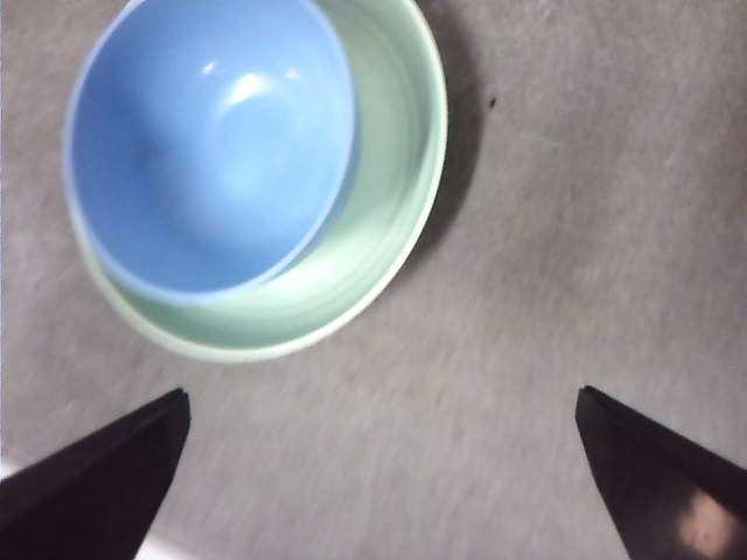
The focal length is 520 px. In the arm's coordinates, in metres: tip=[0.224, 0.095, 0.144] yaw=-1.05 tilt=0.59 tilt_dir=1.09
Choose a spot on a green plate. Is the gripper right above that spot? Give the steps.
Green plate: pixel (362, 250)
Spot straight below the gripper: (474, 373)
Offset right in the picture ≈ -0.053 m
Offset up in the picture ≈ 0.058 m
Picture right, in the arm's axes = (cos(yaw), sin(yaw)) = (cos(-1.05), sin(-1.05)) = (0.498, -0.867)
Picture up, in the arm's axes = (-sin(yaw), cos(yaw)) = (0.867, 0.498)
Move = offset right × picture right + offset up × picture up = -0.053 × (0.498, -0.867) + 0.058 × (0.867, 0.498) = (0.024, 0.075) m
Target = tip + move = (0.224, 0.095) + (0.024, 0.075) = (0.248, 0.170) m
Length of the move = √(0.024² + 0.075²) = 0.079 m
Lined up (within 0.02 m)? 0.079 ≥ 0.02, so no
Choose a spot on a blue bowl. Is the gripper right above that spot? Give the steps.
Blue bowl: pixel (211, 127)
Spot straight below the gripper: (474, 373)
Offset right in the picture ≈ -0.134 m
Offset up in the picture ≈ 0.125 m
Picture right, in the arm's axes = (cos(yaw), sin(yaw)) = (cos(-1.05), sin(-1.05)) = (0.498, -0.867)
Picture up, in the arm's axes = (-sin(yaw), cos(yaw)) = (0.867, 0.498)
Move = offset right × picture right + offset up × picture up = -0.134 × (0.498, -0.867) + 0.125 × (0.867, 0.498) = (0.042, 0.178) m
Target = tip + move = (0.224, 0.095) + (0.042, 0.178) = (0.266, 0.273) m
Length of the move = √(0.042² + 0.178²) = 0.183 m
Lined up (within 0.02 m)? 0.183 ≥ 0.02, so no
